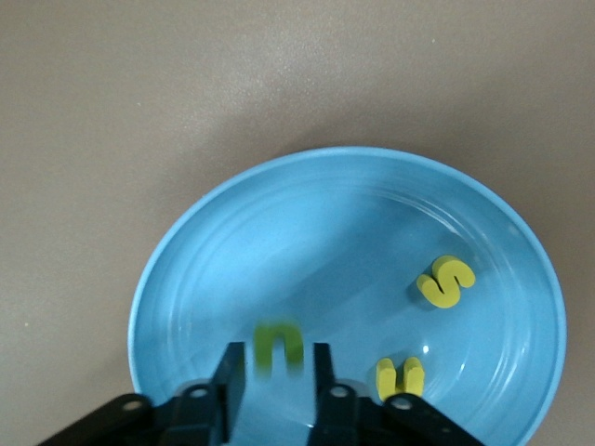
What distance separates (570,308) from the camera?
183mm

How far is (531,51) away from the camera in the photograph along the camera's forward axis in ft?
0.496

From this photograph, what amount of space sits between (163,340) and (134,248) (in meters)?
0.047

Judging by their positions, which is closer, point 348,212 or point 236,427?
point 348,212

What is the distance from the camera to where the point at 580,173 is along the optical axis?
0.164m

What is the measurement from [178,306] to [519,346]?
0.165 metres

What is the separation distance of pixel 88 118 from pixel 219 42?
6.8cm

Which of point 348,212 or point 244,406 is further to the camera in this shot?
point 244,406

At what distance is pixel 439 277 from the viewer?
6.55 inches

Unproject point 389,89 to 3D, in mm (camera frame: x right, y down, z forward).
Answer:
(38, -60, 156)

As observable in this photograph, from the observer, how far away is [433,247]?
0.167 metres

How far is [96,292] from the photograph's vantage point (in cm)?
18.3

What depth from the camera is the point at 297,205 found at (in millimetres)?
161

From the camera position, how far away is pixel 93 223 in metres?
0.173

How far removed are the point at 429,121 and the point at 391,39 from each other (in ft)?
0.125

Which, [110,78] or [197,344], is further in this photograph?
[197,344]

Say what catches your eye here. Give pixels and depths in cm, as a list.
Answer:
- blue plate (186, 250): 16.0 cm

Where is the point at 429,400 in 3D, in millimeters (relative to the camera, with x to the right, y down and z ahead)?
(69, 92, 189)
